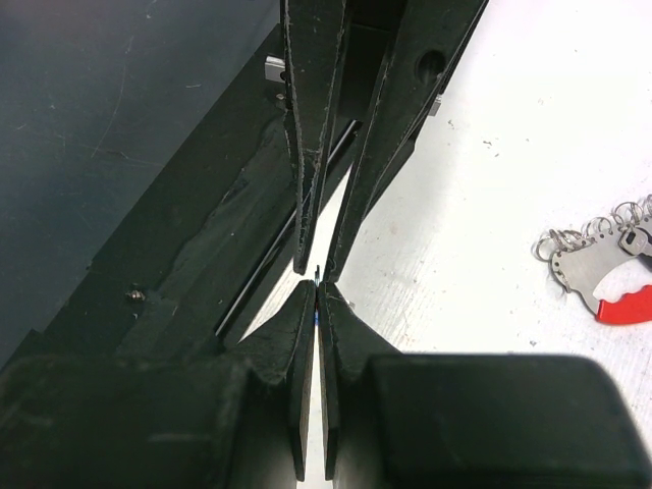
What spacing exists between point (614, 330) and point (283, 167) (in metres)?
0.339

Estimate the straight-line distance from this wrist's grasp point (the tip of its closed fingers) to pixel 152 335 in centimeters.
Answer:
25.3

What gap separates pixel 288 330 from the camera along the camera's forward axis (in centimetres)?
9.7

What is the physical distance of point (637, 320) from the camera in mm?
354

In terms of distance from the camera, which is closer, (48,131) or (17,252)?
(17,252)

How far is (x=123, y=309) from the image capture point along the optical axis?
0.353m

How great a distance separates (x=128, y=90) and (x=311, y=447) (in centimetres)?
39.8

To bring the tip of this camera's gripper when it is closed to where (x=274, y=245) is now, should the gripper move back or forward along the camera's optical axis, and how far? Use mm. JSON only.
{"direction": "forward", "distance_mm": 228}

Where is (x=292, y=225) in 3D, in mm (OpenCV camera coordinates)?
(-30, -17, 385)

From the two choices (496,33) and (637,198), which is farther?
(496,33)

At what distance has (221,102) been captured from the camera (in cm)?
42.2

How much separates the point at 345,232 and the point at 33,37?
504 millimetres

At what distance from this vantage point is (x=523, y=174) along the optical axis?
0.400m

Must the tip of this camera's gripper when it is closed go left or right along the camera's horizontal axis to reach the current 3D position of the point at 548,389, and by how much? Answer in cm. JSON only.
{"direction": "right", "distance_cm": 2.1}

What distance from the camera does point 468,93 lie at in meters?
0.430

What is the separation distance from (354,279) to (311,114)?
9.73 inches

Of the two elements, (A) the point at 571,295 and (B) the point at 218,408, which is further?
(A) the point at 571,295

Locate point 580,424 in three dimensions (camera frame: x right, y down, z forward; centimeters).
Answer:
(2.0, 1.4, 3.0)

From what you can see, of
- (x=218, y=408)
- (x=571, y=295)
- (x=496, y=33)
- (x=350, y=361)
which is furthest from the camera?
(x=496, y=33)

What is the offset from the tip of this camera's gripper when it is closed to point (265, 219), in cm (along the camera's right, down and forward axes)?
(-5.3, -4.1, 23.4)

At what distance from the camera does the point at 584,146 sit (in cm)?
41.1

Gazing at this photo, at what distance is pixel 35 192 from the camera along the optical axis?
0.388 m

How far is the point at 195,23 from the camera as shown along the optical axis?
45.6 centimetres

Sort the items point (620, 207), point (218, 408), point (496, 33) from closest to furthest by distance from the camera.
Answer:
point (218, 408) → point (620, 207) → point (496, 33)

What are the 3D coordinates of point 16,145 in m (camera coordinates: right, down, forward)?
(-0.312, -0.100, 0.403)

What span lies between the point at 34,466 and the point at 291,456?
5.3 centimetres

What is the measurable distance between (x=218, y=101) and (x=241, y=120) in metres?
0.036
